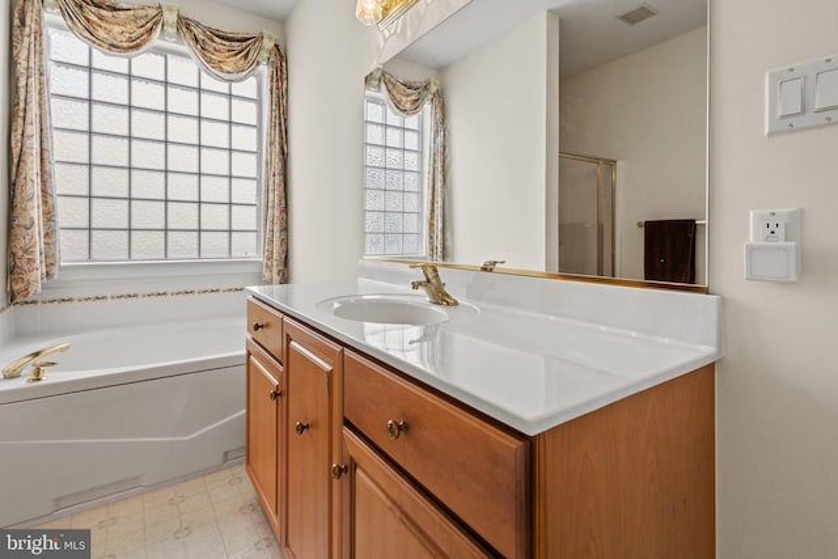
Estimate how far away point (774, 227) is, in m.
0.744
